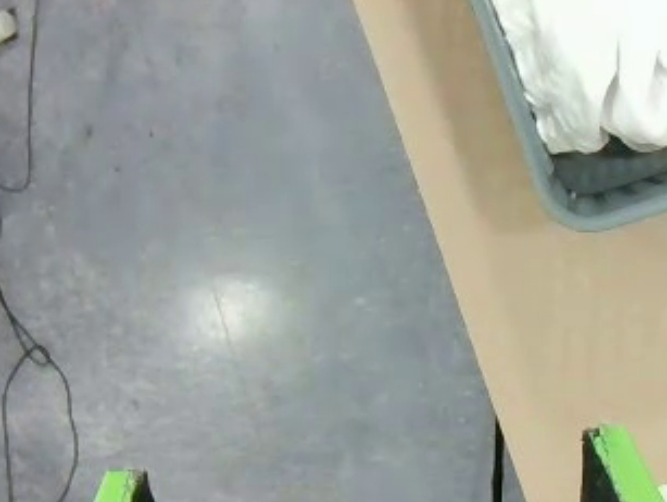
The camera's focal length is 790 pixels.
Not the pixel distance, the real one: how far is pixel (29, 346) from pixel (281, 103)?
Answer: 2.6 ft
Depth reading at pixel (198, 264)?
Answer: 4.9 ft
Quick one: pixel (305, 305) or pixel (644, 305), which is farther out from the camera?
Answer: Pixel (305, 305)
